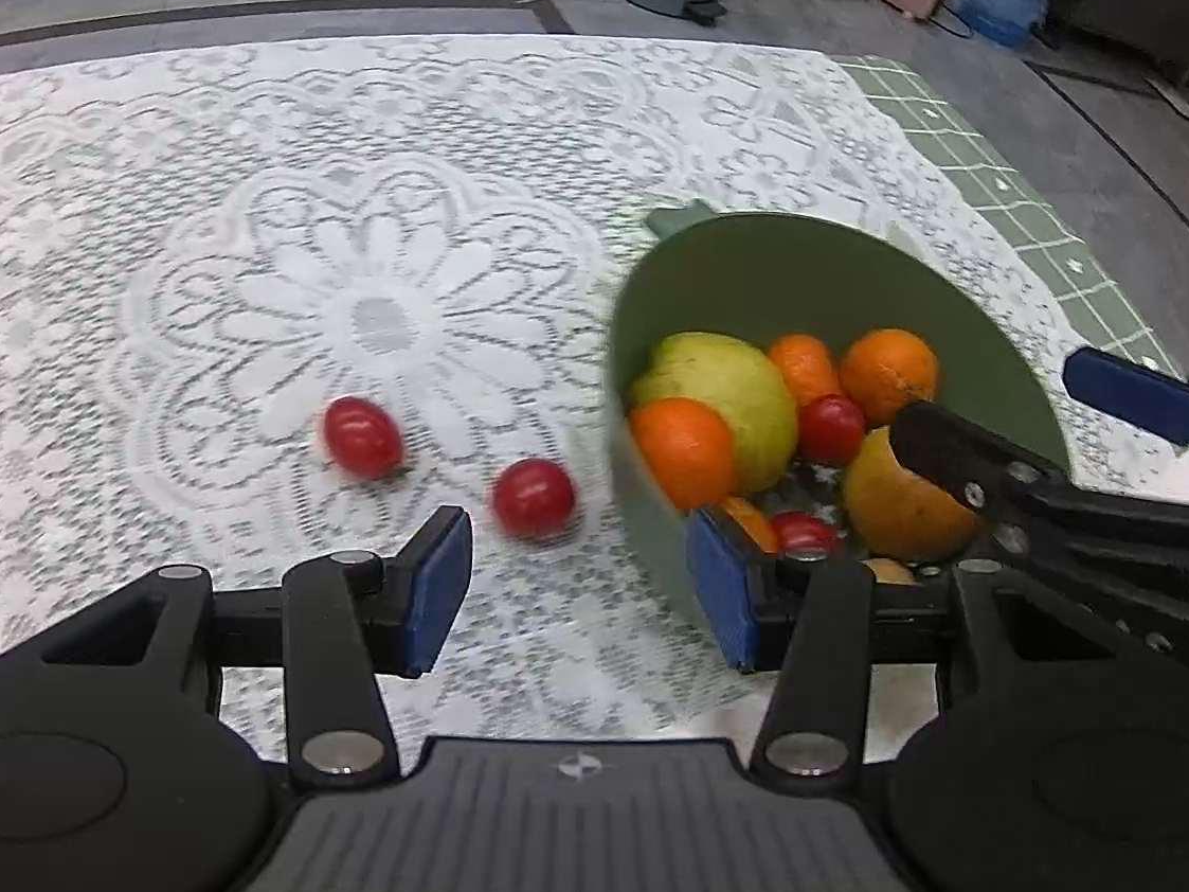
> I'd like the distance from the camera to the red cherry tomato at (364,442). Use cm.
28.6 cm
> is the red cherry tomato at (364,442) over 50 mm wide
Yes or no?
No
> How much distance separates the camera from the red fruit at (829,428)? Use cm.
30.9 cm
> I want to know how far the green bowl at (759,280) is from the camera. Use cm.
34.1 cm
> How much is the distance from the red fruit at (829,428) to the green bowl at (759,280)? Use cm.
7.3 cm
